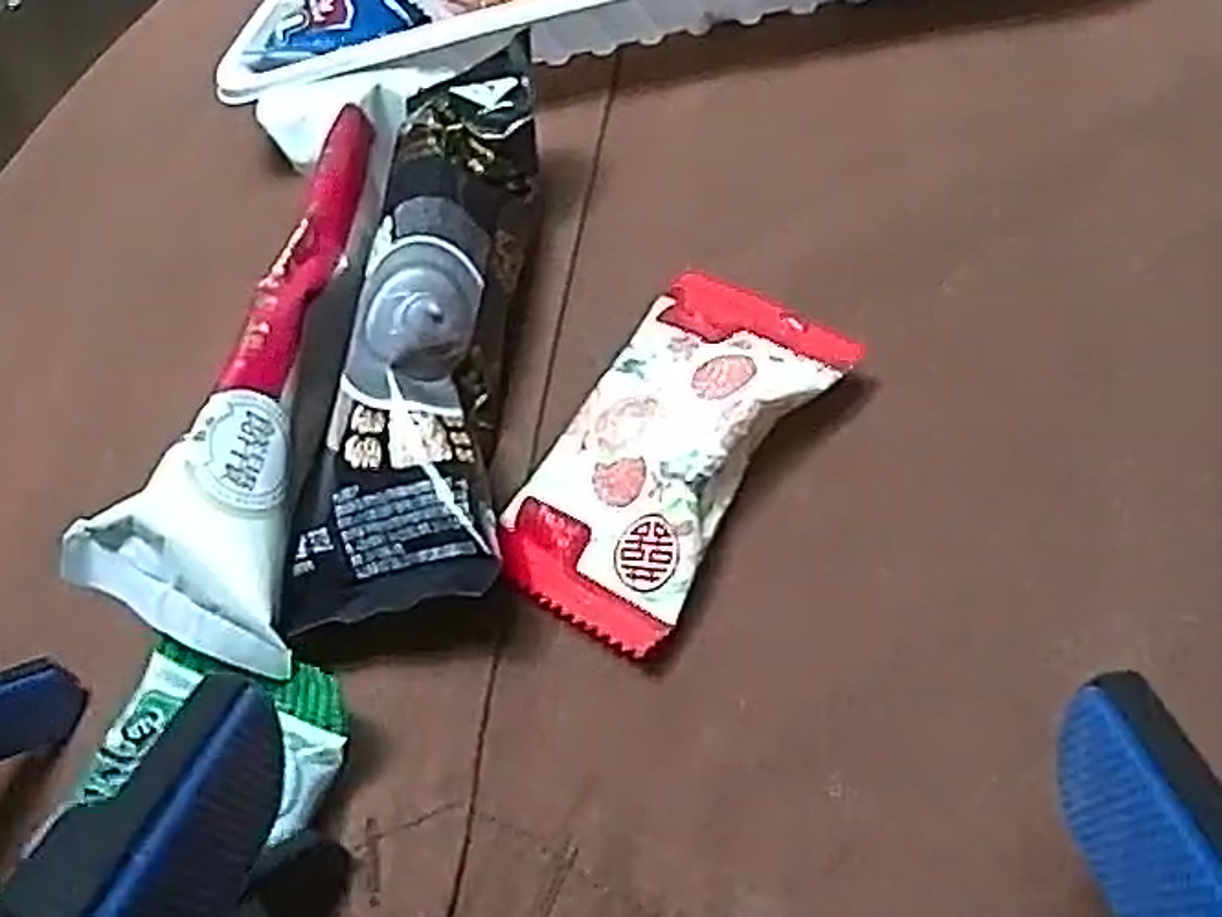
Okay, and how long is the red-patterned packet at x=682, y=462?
7.1 cm
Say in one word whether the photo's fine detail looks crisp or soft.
Soft
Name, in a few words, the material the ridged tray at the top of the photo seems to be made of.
Thin white plastic
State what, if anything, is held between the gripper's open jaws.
The gripper isn't holding anything between its jaws.
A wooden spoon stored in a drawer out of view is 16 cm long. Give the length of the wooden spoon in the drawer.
The wooden spoon is 16 cm long.
